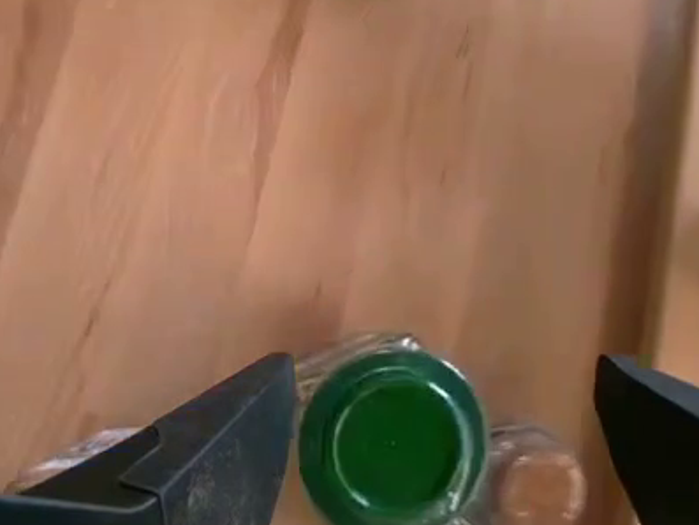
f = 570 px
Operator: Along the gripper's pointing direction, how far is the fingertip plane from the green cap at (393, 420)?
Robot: 0.014 metres or so.
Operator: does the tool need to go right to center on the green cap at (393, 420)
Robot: No.
